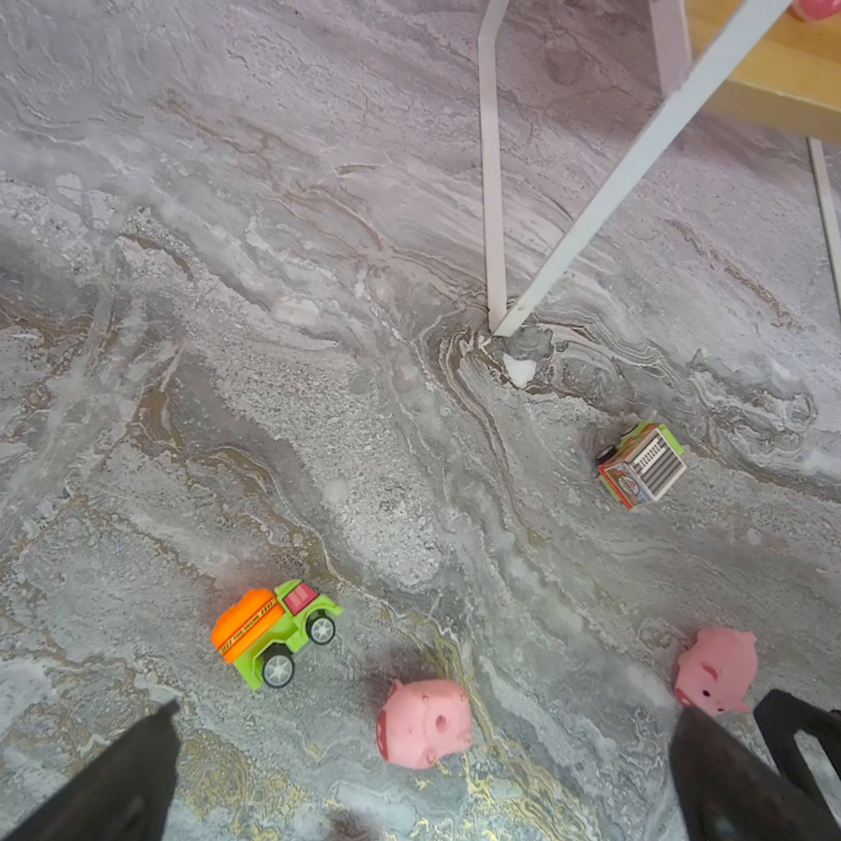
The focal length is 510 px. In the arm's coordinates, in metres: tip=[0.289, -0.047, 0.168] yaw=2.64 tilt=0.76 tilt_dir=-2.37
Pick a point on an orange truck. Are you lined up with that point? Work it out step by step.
Orange truck: at (270, 626)
Going straight down, the gripper lands at: (335, 645)
Error right in the image ≈ -0.029 m
Error up in the image ≈ 0.010 m
Image right, in the arm's axes = (cos(yaw), sin(yaw)) = (cos(2.64), sin(2.64)) = (-0.877, 0.481)
Image up, in the arm's axes = (-sin(yaw), cos(yaw)) = (-0.481, -0.877)
Move = error right · image right + error up · image up = -0.029 · (-0.877, 0.481) + 0.010 · (-0.481, -0.877) = (0.021, -0.023) m
Target = tip + move = (0.289, -0.047) + (0.021, -0.023) = (0.310, -0.070) m
Length of the move = √(0.021² + (-0.023)²) = 0.031 m
Lined up (within 0.02 m)? 0.031 ≥ 0.02, so no
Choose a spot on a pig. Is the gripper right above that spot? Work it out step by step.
Pig: at (422, 730)
Going straight down, the gripper lands at: (335, 645)
Error right in the image ≈ 0.035 m
Error up in the image ≈ -0.031 m
Image right, in the arm's axes = (cos(yaw), sin(yaw)) = (cos(2.64), sin(2.64)) = (-0.877, 0.481)
Image up, in the arm's axes = (-sin(yaw), cos(yaw)) = (-0.481, -0.877)
Move = error right · image right + error up · image up = 0.035 · (-0.877, 0.481) + (-0.031) · (-0.481, -0.877) = (-0.016, 0.044) m
Target = tip + move = (0.289, -0.047) + (-0.016, 0.044) = (0.273, -0.003) m
Length of the move = √((-0.016)² + 0.044²) = 0.047 m
Lined up (within 0.02 m)? 0.047 ≥ 0.02, so no
